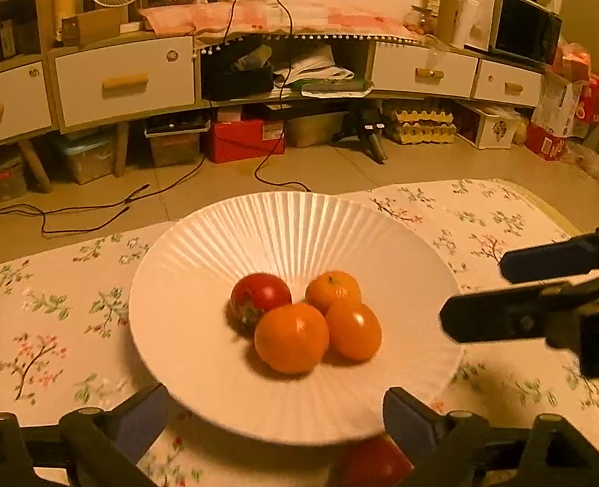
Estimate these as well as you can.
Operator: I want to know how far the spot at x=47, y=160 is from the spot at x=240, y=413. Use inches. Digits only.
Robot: 45.2
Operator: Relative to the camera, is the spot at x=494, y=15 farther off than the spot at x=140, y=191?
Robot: Yes.
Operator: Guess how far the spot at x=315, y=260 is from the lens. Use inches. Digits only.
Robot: 12.3
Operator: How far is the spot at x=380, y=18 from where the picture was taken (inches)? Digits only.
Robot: 47.0
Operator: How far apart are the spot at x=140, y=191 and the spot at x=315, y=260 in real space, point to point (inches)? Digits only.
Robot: 34.7
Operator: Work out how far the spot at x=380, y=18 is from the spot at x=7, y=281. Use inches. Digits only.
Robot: 51.5
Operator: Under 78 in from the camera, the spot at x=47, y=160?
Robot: Yes.
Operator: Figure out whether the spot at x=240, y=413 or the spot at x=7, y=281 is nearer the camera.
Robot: spot at x=240, y=413
